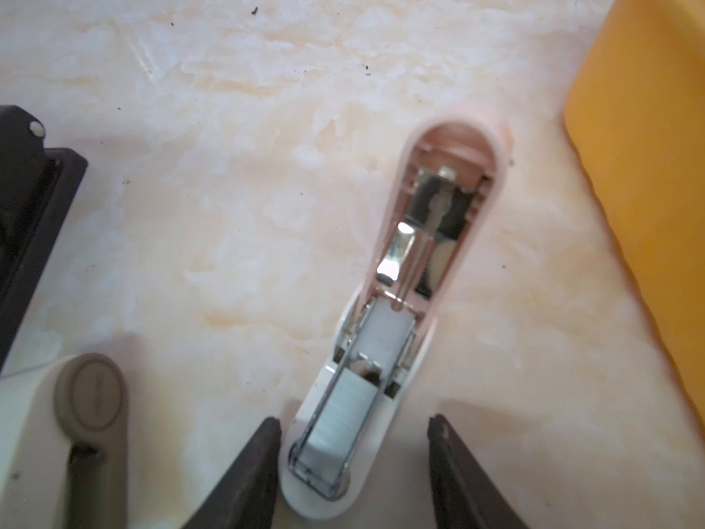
Tell me the distance from the viewpoint to the small pink-and-white stapler at x=413, y=274. Answer in a sentence.
The small pink-and-white stapler at x=413, y=274 lies at roughly 3.3 inches from the camera.

Is the camera closer to the spot at pixel x=113, y=503 than to the spot at pixel x=138, y=312?
yes

need distance the spot at pixel x=226, y=240 to the small pink-and-white stapler at x=413, y=274
Answer in a sentence.
The straight-line distance between the spot at pixel x=226, y=240 and the small pink-and-white stapler at x=413, y=274 is 3.5 inches.

Compute the depth of the spot at pixel x=362, y=251 in camera coordinates. Answer in a sentence.
Judging by eye, the spot at pixel x=362, y=251 is 5.0 inches from the camera.

The spot at pixel x=226, y=240 or the spot at pixel x=336, y=43: which one is nearer the camera? Answer in a sentence.
In the depth comparison of the spot at pixel x=226, y=240 and the spot at pixel x=336, y=43, the closer one is the spot at pixel x=226, y=240.

